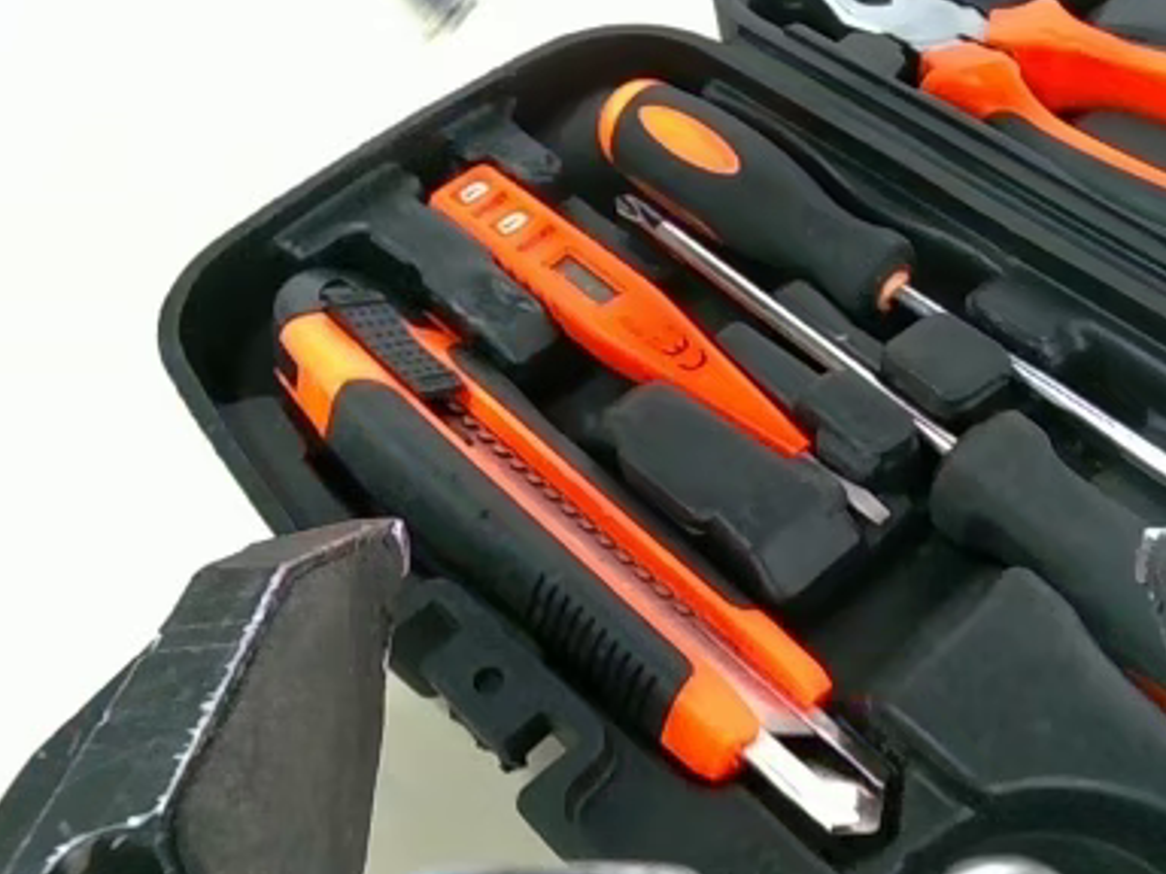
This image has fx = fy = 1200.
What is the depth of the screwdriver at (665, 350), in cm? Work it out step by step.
Real size ≈ 1.6 cm
Edges: (639, 382), (691, 319)
Apparent size = √((691 − 639)² + (382 − 319)²) = 82 px
Distance = focal length × real size / apparent size = 1200 × 1.6 / 82 = 23.4 cm
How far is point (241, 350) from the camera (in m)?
0.242
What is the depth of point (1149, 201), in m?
0.231
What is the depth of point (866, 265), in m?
0.234
